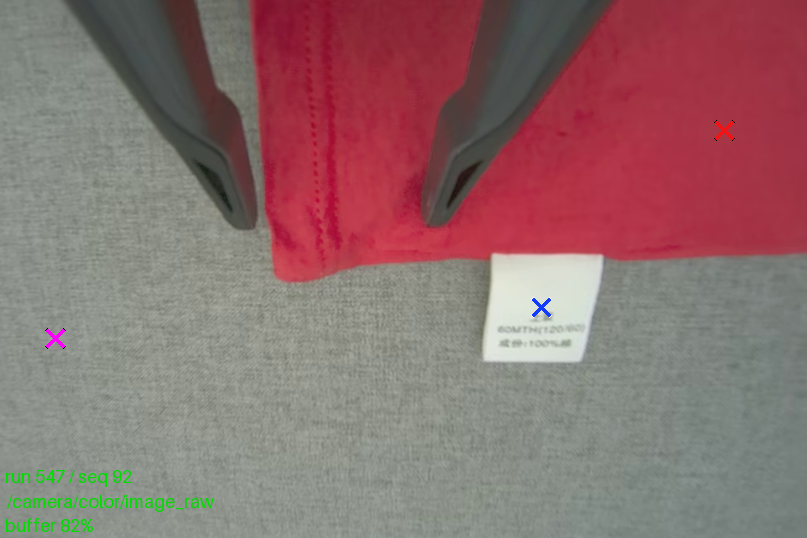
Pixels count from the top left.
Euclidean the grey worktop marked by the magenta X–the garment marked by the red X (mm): 198
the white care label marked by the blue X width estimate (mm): 27
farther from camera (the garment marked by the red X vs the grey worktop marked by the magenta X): grey worktop
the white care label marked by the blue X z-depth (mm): 105
